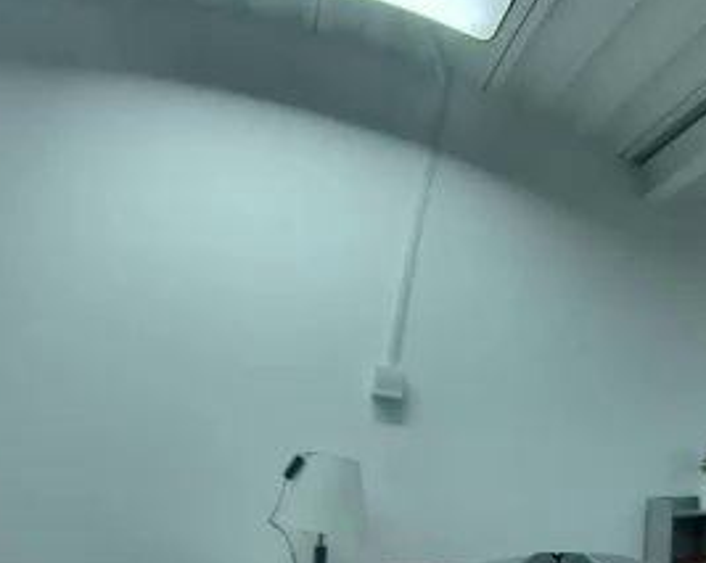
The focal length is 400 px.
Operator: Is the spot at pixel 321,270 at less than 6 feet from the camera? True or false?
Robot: true
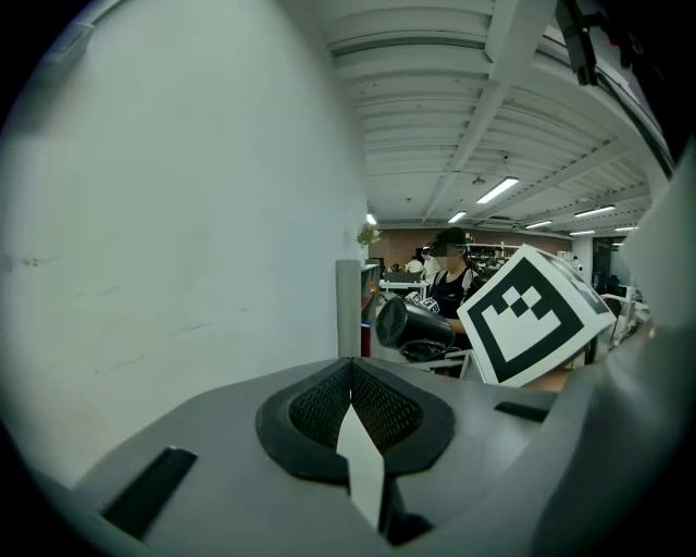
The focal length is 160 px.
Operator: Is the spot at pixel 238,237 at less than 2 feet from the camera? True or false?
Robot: true
